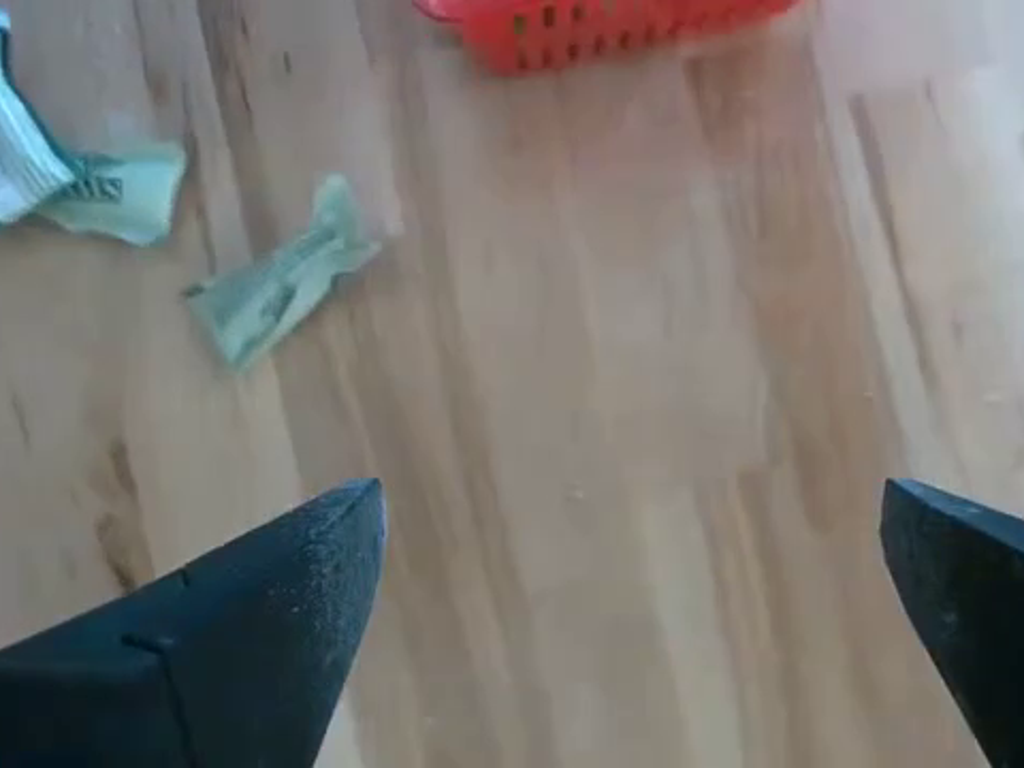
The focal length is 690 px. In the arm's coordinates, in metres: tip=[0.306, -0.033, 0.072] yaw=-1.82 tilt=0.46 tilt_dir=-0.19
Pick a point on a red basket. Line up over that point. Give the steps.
Red basket: pixel (525, 35)
Spot straight below the gripper: (622, 485)
Error right in the picture ≈ -0.025 m
Error up in the picture ≈ 0.109 m
Picture right, in the arm's axes = (cos(yaw), sin(yaw)) = (cos(-1.82), sin(-1.82)) = (-0.247, -0.969)
Picture up, in the arm's axes = (-sin(yaw), cos(yaw)) = (0.969, -0.247)
Move = error right × picture right + error up × picture up = -0.025 × (-0.247, -0.969) + 0.109 × (0.969, -0.247) = (0.112, -0.003) m
Goal = tip + move = (0.306, -0.033) + (0.112, -0.003) = (0.418, -0.036) m
Length of the move = √(0.112² + (-0.003)²) = 0.112 m
Lined up to begin with (within 0.02 m)? 0.112 ≥ 0.02, so no
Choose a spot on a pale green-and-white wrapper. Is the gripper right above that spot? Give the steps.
Pale green-and-white wrapper: pixel (250, 306)
Spot straight below the gripper: (622, 485)
Error right in the picture ≈ -0.103 m
Error up in the picture ≈ 0.048 m
Picture right, in the arm's axes = (cos(yaw), sin(yaw)) = (cos(-1.82), sin(-1.82)) = (-0.247, -0.969)
Picture up, in the arm's axes = (-sin(yaw), cos(yaw)) = (0.969, -0.247)
Move = error right × picture right + error up × picture up = -0.103 × (-0.247, -0.969) + 0.048 × (0.969, -0.247) = (0.072, 0.088) m
Goal = tip + move = (0.306, -0.033) + (0.072, 0.088) = (0.378, 0.055) m
Length of the move = √(0.072² + 0.088²) = 0.114 m
Lined up (within 0.02 m)? 0.114 ≥ 0.02, so no
